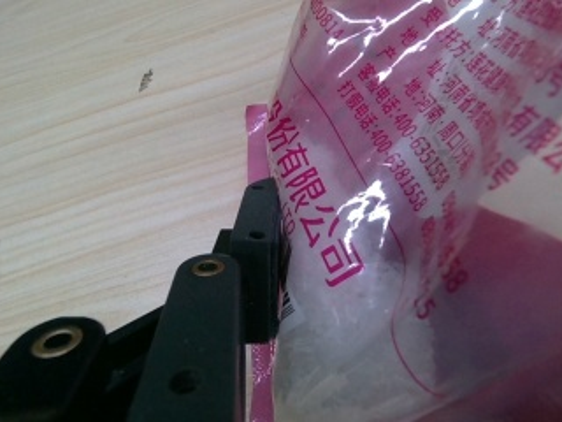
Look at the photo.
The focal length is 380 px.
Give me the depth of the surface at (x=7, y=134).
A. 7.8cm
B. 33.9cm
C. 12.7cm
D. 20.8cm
D. 20.8cm
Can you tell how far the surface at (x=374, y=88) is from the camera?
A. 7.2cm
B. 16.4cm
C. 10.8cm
C. 10.8cm
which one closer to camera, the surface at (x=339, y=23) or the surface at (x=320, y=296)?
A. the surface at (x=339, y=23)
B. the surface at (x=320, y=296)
B. the surface at (x=320, y=296)
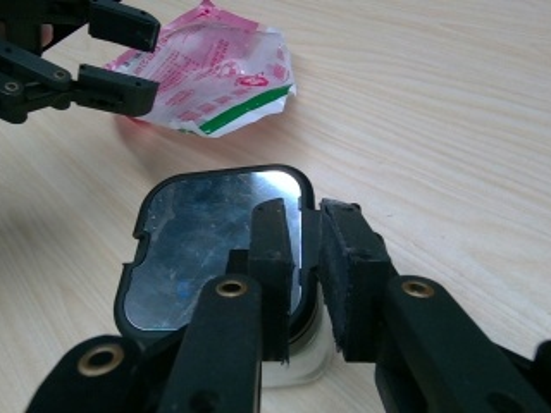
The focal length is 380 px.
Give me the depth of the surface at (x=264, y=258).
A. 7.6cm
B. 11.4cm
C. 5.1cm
A. 7.6cm
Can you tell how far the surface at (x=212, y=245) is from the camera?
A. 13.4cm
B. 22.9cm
A. 13.4cm
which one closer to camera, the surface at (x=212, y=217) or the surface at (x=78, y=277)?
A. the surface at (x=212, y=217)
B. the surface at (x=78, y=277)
A. the surface at (x=212, y=217)
